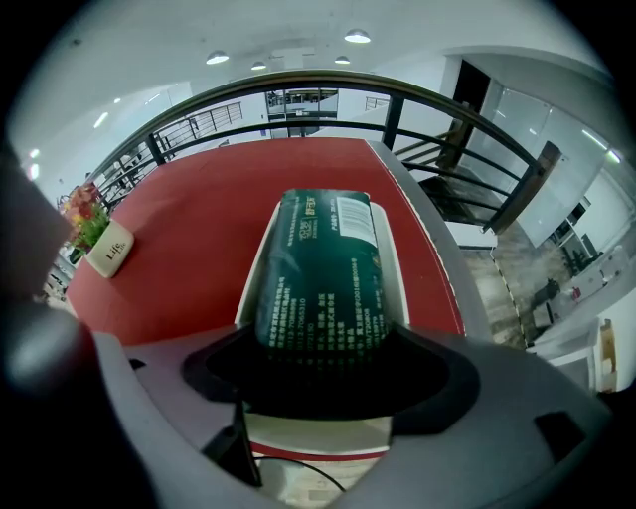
- Give me the depth of the packet near (320, 278). Reply in plain English.
- The packet near (320, 278) sits about 10 cm away.
- Give me the depth of pixel (402, 311). Reply in plain English.
- Pixel (402, 311) sits about 11 cm away.
- Give me the depth of pixel (259, 321). Reply in plain English.
- Pixel (259, 321) sits about 9 cm away.
